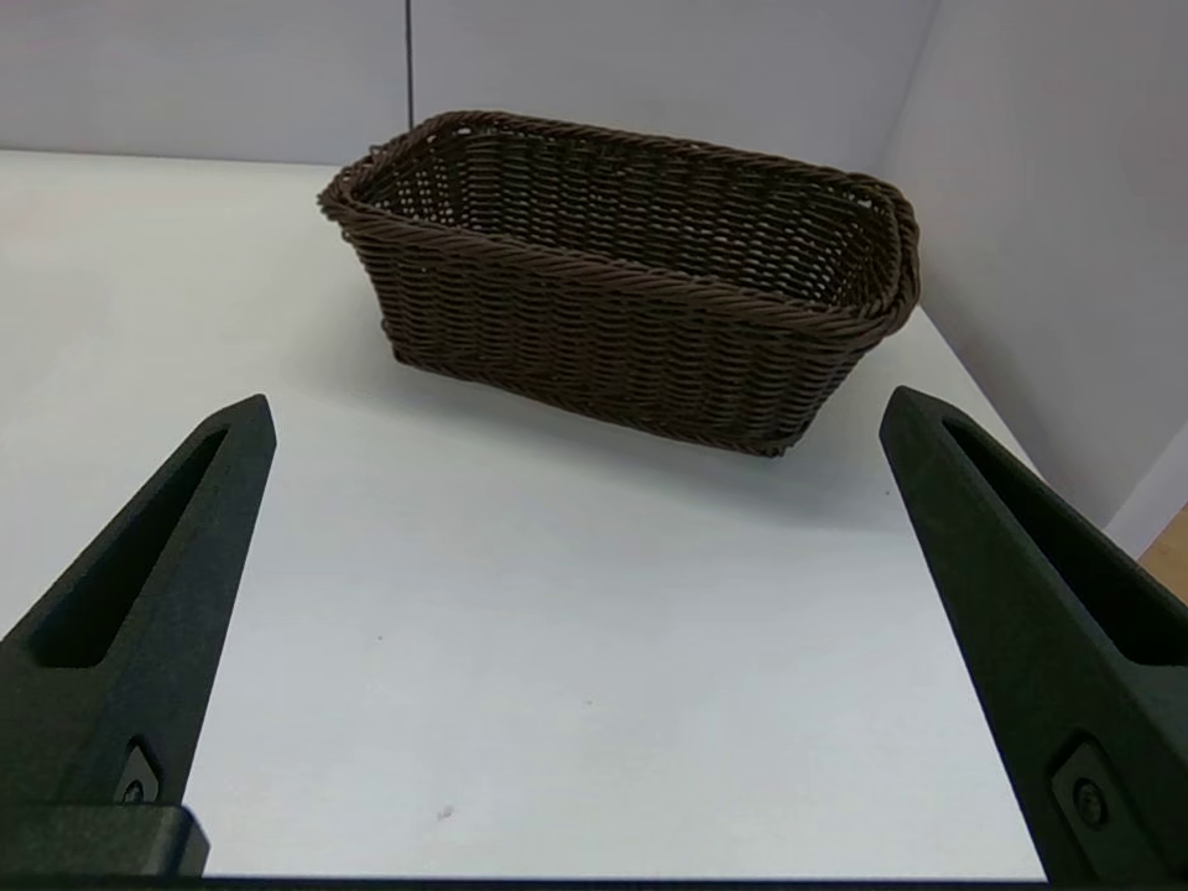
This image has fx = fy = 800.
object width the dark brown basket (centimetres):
25.5
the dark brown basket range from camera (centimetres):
34.3
